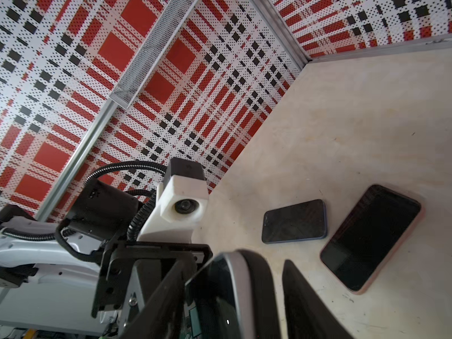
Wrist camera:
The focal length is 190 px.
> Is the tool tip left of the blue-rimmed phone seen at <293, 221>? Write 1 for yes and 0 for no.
1
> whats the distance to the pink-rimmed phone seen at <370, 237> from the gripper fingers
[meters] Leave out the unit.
0.274
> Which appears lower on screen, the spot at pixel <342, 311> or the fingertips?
the spot at pixel <342, 311>
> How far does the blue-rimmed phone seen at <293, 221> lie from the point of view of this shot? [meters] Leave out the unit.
0.387
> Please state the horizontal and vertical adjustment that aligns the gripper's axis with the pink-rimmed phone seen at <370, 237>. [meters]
right 0.203, then down 0.122
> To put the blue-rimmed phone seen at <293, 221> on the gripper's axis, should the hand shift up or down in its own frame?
down
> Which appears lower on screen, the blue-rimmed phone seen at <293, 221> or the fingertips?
the fingertips
